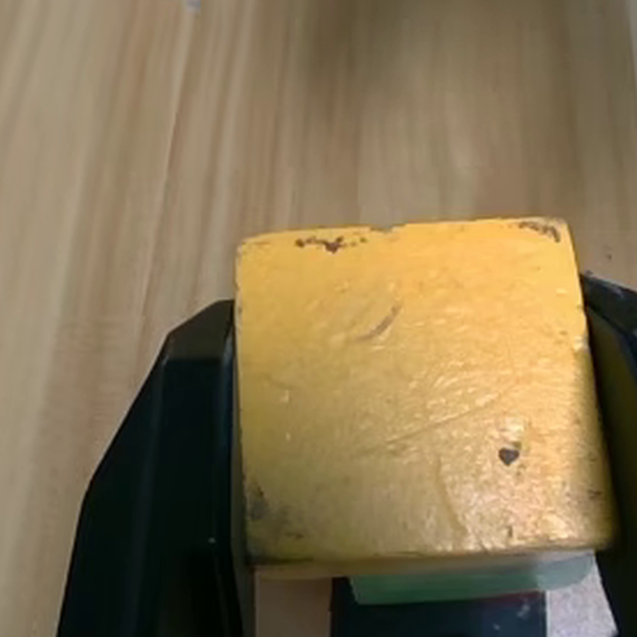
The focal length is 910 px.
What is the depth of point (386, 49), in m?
0.280
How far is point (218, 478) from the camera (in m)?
0.091
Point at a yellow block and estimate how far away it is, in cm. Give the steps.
Location: (421, 435)
Edge pixels: (411, 226), (431, 569)
Size in the image = sqrt((431 - 411)^2 + (569 - 226)^2) = 344 px
True size: about 4.2 cm
Depth = focal length * true size / size in the image = 910 * 4.2 / 344 = 11.1 cm
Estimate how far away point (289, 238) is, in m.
0.119
